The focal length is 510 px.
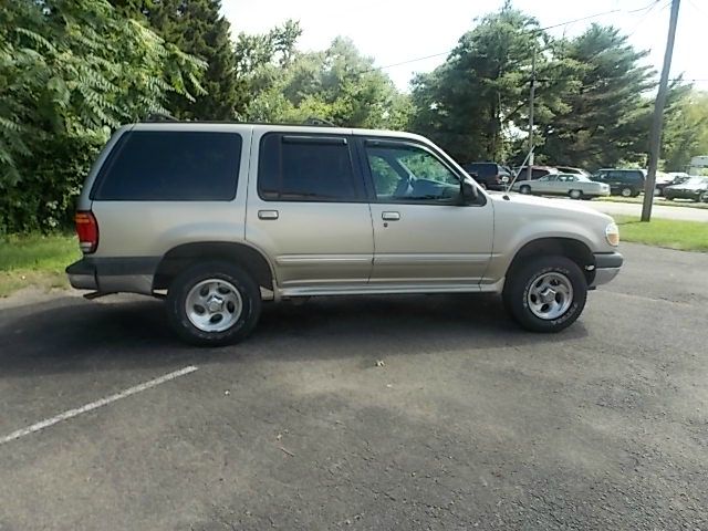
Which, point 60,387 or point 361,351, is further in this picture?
point 361,351

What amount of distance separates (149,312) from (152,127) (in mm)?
2157

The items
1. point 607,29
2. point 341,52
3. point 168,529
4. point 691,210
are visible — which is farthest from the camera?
point 341,52

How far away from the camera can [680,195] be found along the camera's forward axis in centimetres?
3177

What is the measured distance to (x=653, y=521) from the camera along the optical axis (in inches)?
98.3

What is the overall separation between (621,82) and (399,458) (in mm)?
49639

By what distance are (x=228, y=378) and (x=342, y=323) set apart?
1.68m

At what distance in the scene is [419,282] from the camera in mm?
5039

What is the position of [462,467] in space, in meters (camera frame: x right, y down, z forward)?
(0.62, 1.14, 2.91)

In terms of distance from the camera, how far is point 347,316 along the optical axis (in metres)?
5.68

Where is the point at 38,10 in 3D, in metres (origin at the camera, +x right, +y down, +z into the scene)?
(-4.81, -3.88, 7.82)

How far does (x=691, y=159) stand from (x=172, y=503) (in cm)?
6205

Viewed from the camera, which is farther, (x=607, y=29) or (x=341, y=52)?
(x=341, y=52)

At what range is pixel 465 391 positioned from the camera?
3.88m

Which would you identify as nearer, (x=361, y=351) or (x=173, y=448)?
(x=173, y=448)

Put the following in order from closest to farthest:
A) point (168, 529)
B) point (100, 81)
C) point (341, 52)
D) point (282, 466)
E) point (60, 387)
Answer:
point (168, 529), point (282, 466), point (60, 387), point (100, 81), point (341, 52)

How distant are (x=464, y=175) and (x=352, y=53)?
5542cm

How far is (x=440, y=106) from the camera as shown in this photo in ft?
136

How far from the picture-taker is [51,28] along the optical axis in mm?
8250

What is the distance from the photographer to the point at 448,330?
5273mm

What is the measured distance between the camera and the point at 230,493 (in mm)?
2650

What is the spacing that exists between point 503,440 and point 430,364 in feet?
4.09

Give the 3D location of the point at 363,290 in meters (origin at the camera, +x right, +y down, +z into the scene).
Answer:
(0.09, 0.24, 4.95)
